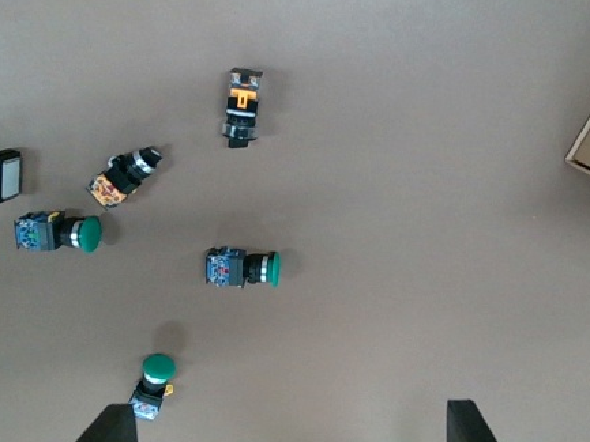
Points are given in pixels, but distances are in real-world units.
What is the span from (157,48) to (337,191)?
0.230 m

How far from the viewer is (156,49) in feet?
1.710

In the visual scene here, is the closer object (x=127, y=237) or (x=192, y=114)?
(x=192, y=114)

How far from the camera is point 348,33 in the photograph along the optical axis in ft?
1.676

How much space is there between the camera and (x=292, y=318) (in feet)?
2.050

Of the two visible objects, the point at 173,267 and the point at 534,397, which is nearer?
the point at 173,267

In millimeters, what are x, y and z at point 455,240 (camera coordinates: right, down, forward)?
(182, 21, 585)

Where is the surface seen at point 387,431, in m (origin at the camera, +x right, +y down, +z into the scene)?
(0.121, 0.276, 0.682)

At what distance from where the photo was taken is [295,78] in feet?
1.730

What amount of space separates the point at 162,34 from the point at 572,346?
591mm

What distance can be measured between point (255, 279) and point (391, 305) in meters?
0.165

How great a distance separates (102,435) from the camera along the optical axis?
0.434 ft

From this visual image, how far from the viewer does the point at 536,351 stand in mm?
635

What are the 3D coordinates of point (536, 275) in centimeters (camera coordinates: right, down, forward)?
(28.2, 6.4, 59.9)

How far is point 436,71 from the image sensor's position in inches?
20.52

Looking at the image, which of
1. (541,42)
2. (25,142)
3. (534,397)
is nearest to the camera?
(541,42)

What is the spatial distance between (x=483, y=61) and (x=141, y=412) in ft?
1.814

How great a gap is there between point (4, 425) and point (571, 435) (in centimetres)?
73.7

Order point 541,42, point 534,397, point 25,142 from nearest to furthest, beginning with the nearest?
point 541,42, point 25,142, point 534,397

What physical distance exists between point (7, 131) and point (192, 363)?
33.0 cm

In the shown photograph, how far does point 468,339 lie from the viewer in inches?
24.82

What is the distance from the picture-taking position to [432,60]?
517 mm
